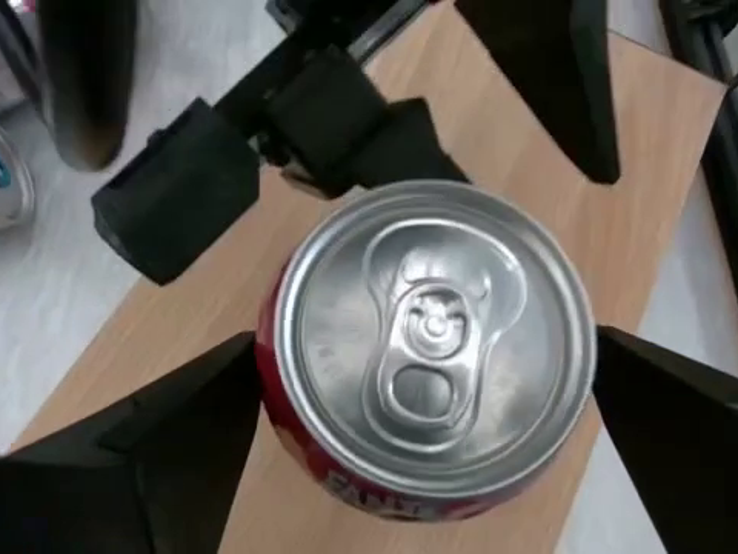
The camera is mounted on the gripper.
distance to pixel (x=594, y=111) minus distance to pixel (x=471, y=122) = -4in.
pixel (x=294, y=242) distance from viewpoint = 8in.
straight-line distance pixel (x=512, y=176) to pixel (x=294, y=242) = 4in.
